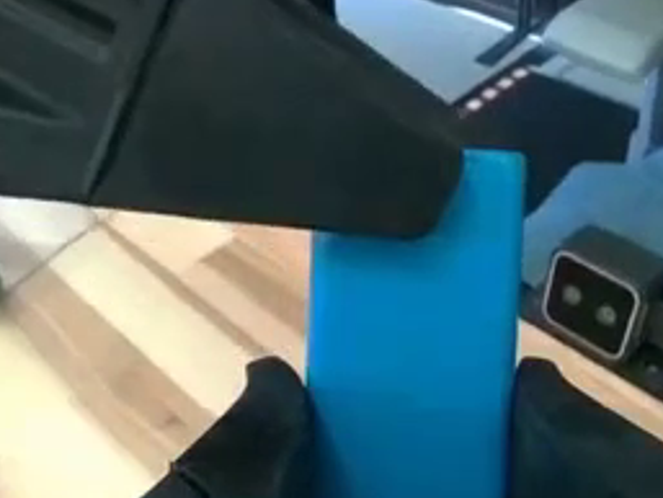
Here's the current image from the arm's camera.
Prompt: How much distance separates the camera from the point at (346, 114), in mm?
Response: About 90 mm

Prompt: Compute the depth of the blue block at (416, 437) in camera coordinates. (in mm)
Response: About 93 mm

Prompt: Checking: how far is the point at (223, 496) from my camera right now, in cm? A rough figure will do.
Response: About 7 cm

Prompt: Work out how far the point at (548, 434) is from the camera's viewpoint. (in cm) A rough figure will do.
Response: About 8 cm

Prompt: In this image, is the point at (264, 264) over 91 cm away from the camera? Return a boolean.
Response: False

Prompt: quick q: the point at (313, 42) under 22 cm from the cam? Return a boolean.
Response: True

